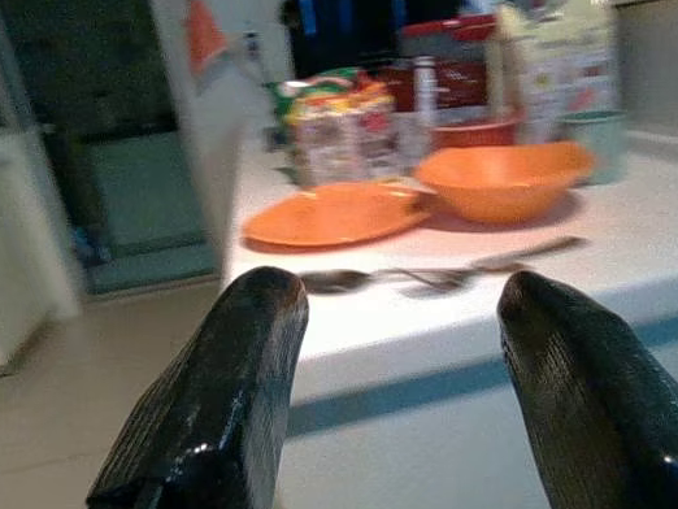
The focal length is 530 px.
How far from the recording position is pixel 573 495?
0.237 ft

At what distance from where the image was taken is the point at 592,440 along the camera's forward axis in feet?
0.214

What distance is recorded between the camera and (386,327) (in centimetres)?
37.4

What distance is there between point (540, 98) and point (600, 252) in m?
0.317

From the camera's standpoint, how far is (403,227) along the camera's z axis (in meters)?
0.575

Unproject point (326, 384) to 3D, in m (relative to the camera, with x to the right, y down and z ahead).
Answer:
(-0.008, 0.090, 0.365)

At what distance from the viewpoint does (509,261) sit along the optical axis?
0.450 metres

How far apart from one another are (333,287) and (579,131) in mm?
380

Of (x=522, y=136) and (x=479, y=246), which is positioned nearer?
(x=479, y=246)

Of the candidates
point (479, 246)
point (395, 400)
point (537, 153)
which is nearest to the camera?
point (395, 400)

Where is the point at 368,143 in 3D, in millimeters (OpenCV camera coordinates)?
(42, -160, 759)

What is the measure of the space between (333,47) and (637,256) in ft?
2.026

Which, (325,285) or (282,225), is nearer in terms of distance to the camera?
(325,285)

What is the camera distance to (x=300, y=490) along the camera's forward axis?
41.4 cm

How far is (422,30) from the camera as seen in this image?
2.664 feet

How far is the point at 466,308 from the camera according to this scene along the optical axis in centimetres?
38.4

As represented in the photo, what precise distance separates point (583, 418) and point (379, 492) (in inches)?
15.68

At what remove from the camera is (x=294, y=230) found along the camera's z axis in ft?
2.009

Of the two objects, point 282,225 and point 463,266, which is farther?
point 282,225

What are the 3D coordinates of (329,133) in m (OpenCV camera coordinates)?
(-0.013, -0.170, 0.741)

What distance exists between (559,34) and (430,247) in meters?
0.384

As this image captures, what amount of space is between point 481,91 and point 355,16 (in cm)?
25.9

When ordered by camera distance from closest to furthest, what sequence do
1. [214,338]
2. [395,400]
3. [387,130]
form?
[214,338], [395,400], [387,130]
